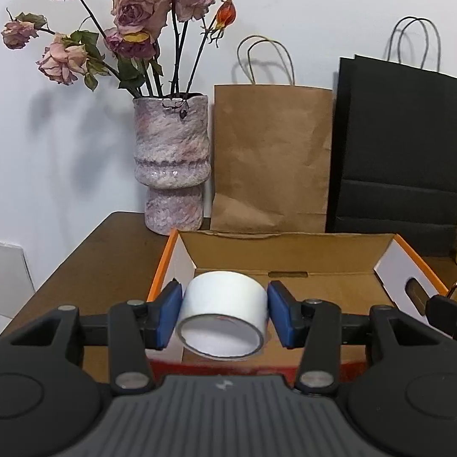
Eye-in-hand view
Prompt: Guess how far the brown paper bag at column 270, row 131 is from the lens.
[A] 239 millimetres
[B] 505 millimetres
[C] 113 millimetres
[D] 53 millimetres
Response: B

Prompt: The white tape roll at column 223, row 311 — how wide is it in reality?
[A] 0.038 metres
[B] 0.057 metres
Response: A

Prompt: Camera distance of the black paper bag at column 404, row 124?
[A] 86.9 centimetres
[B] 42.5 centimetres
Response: B

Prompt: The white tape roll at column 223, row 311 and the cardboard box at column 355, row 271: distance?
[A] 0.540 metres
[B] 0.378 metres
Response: B

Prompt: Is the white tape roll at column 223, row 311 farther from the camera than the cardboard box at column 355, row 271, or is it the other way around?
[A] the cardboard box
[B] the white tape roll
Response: A

